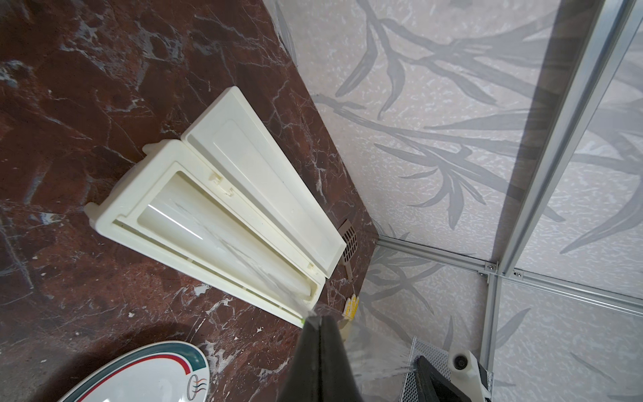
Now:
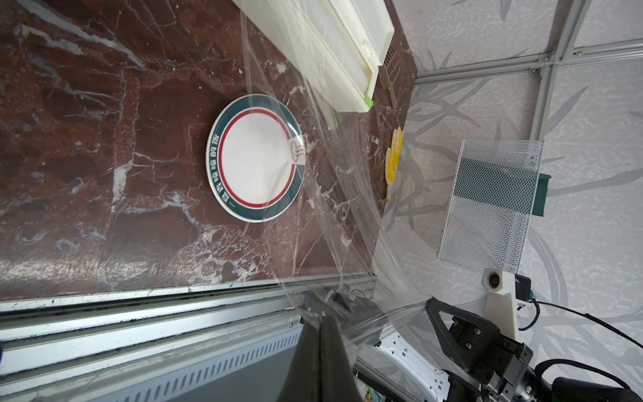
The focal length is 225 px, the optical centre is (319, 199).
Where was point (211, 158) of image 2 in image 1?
out of view
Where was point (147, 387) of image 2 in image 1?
out of view
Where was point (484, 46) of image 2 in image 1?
[437, 239]
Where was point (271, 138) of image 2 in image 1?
[158, 381]
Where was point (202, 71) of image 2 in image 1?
[58, 338]
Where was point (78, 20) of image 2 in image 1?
out of view
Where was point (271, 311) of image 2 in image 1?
out of view
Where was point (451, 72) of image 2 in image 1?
[409, 246]
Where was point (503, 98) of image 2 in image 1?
[455, 290]
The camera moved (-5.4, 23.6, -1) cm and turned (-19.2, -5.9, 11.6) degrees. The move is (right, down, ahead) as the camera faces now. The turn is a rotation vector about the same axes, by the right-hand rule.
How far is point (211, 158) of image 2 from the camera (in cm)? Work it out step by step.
Same point in image 1: out of view, so can't triangulate
Depth by eye ~ 29.1 cm
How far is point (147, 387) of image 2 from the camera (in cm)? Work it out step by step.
Same point in image 1: out of view, so can't triangulate
Depth by eye ~ 28.5 cm
